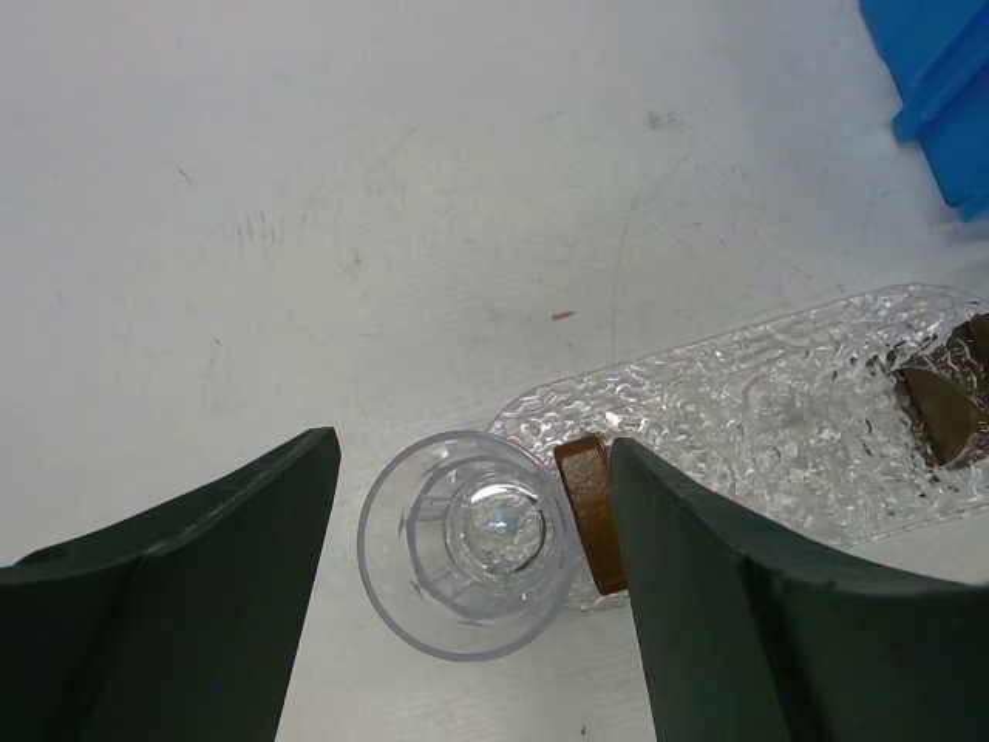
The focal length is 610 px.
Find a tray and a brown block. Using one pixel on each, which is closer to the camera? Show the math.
Tray: pixel (742, 419), depth: about 30.7 cm
Brown block: pixel (591, 512), depth: about 23.0 cm
Compare the depths: 23.0 < 30.7
Answer: brown block
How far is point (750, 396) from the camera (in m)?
0.309
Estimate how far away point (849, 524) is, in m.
0.292
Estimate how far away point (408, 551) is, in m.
0.234
